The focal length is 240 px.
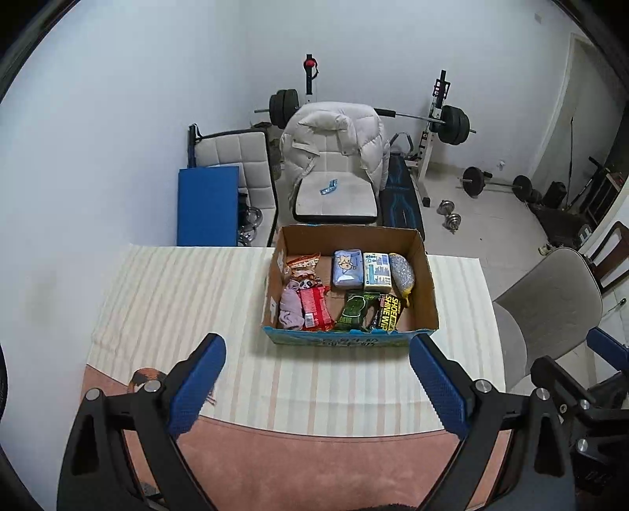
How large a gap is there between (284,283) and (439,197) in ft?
6.14

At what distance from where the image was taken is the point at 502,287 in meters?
1.40

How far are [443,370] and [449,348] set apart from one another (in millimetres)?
508

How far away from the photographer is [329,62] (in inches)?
55.07

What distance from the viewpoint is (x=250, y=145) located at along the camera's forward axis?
1.01 metres

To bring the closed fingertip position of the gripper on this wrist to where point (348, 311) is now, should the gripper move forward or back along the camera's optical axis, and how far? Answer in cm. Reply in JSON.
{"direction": "forward", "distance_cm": 37.7}

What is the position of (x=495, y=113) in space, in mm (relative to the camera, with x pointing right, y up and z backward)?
(1657, 1416, -1454)

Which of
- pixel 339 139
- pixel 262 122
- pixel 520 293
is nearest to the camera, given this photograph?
pixel 520 293

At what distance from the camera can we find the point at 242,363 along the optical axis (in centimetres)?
49.3

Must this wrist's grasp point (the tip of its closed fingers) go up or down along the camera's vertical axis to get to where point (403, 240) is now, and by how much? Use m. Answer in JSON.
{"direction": "up", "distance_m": 0.100}

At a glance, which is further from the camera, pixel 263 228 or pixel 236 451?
pixel 263 228

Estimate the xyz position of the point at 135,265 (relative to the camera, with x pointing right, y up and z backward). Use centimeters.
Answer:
(-60.0, 0.3, -65.4)

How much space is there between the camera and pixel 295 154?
4.244 feet

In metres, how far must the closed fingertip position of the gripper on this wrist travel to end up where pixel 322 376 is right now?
0.39

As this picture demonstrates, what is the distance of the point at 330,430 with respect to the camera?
40.7cm

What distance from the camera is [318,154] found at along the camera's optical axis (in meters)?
1.29

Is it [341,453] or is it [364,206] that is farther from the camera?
[364,206]

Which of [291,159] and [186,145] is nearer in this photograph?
[186,145]

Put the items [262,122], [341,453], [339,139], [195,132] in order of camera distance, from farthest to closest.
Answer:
[262,122] > [339,139] > [195,132] > [341,453]

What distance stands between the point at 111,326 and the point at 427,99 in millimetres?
2438

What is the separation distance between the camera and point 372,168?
1273mm

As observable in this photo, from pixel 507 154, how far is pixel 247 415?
293.1 centimetres

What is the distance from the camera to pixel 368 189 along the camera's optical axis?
4.238 ft

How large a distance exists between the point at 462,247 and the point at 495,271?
33.3cm

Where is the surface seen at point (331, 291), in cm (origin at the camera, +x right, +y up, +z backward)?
(3.7, -5.8, -58.4)

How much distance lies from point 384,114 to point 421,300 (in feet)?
5.15

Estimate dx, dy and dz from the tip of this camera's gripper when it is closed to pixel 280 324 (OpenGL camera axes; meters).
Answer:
(-0.078, -0.091, -0.396)
